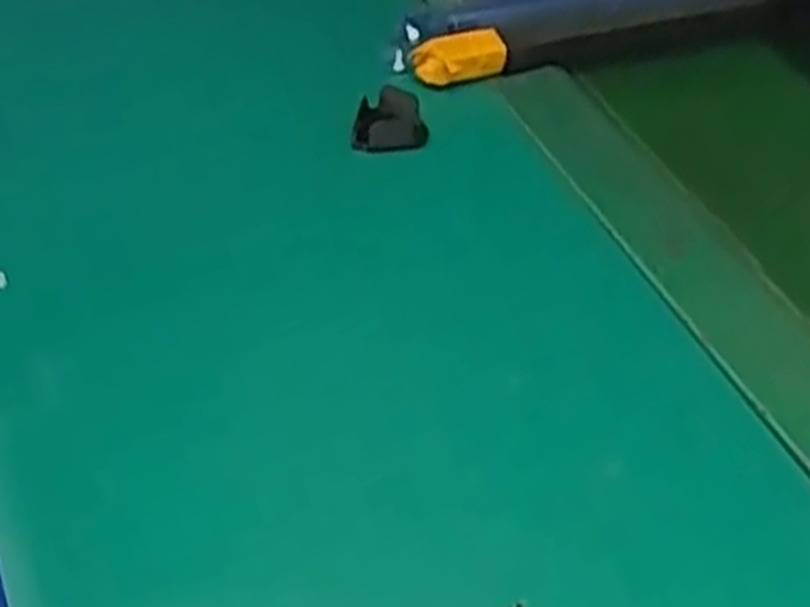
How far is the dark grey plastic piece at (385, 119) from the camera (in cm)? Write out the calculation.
Edge pixels: (352, 130), (428, 130)
Real size ≈ 4.0 cm
Apparent size = 428 − 352 = 76 px
Focal length ≈ 1030 px
Distance from the camera = focal length × real size ÷ apparent size = 1030 × 4.0 ÷ 76 = 54.2 cm
